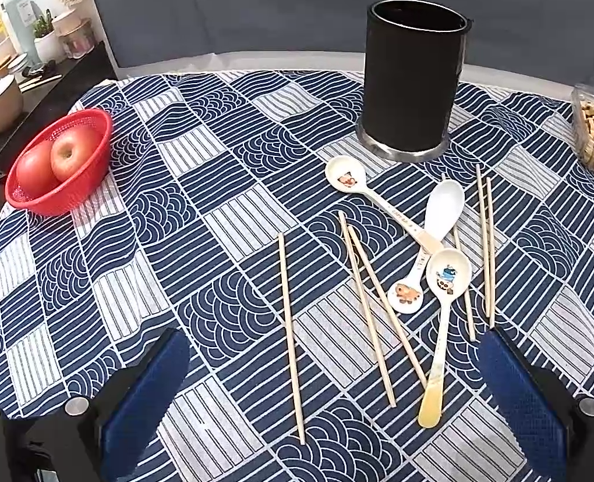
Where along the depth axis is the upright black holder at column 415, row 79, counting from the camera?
305mm.
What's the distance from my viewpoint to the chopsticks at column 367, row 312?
287mm.
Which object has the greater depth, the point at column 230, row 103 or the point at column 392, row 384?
The point at column 230, row 103.
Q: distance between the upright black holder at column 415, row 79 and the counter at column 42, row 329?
458mm.
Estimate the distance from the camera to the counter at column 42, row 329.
304mm.
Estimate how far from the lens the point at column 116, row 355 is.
284mm.
